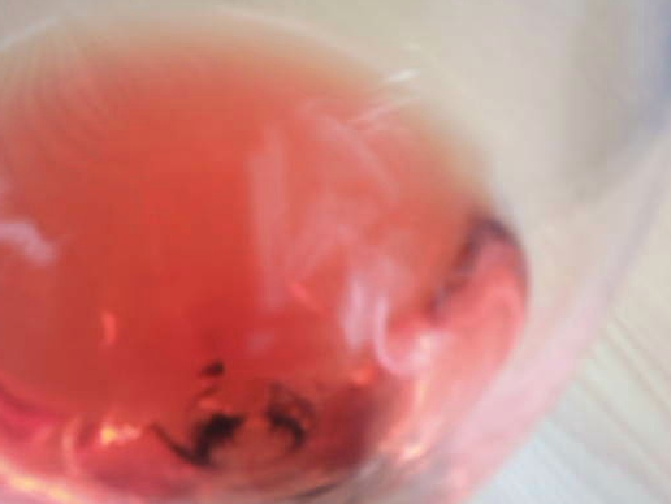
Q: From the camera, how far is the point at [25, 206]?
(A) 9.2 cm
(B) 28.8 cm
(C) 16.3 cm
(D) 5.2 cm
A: B
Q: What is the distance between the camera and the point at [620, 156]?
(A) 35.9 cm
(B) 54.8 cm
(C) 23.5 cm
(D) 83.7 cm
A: A
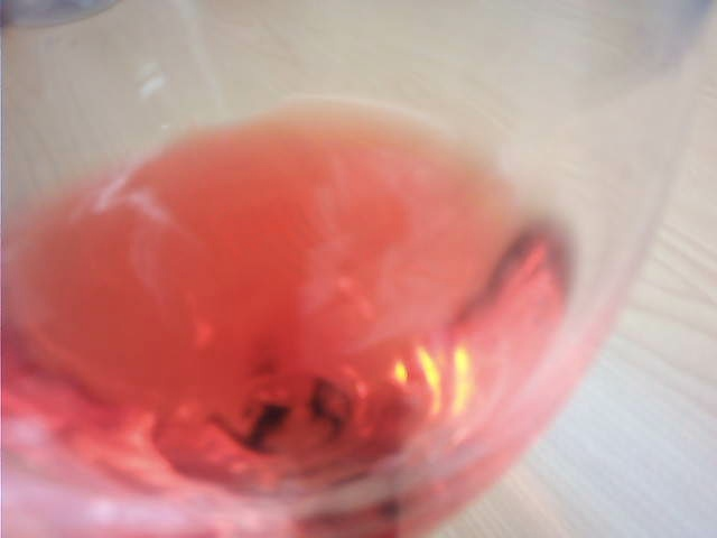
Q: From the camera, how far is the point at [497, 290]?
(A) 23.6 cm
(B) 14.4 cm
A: A
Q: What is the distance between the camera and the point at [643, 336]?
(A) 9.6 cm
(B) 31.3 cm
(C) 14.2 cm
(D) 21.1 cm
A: D
